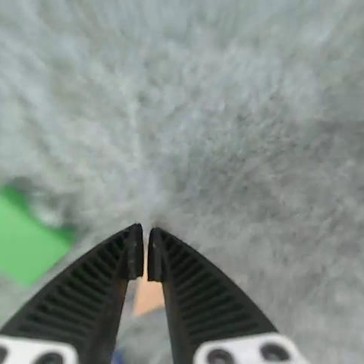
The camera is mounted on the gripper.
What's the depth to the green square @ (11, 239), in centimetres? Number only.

13.7

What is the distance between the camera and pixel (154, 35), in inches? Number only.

4.5

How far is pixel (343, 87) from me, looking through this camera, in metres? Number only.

0.124

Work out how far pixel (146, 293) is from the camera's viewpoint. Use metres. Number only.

0.159

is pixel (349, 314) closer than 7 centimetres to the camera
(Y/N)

N

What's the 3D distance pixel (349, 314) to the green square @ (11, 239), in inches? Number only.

6.3

